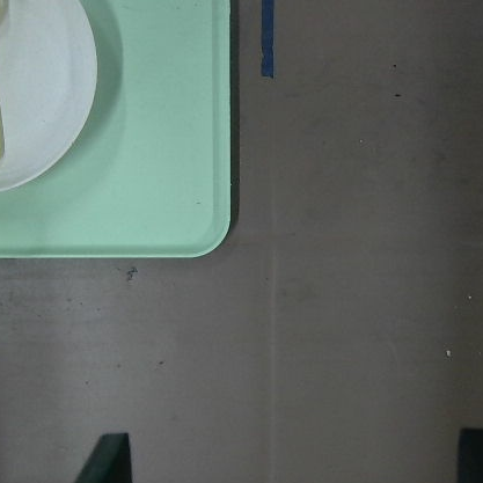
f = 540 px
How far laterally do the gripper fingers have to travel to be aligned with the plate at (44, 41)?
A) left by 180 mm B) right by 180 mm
A) left by 180 mm
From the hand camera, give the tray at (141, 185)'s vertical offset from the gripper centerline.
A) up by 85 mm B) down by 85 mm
A) up by 85 mm
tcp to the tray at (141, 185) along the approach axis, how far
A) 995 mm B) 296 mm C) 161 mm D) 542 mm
B) 296 mm
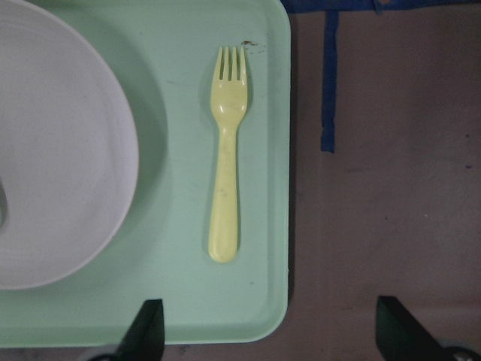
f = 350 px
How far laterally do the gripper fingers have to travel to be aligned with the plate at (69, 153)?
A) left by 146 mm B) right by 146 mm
A) left by 146 mm
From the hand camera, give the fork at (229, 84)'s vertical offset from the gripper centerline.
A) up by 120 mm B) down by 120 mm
A) up by 120 mm
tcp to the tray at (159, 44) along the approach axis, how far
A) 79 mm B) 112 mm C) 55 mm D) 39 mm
B) 112 mm
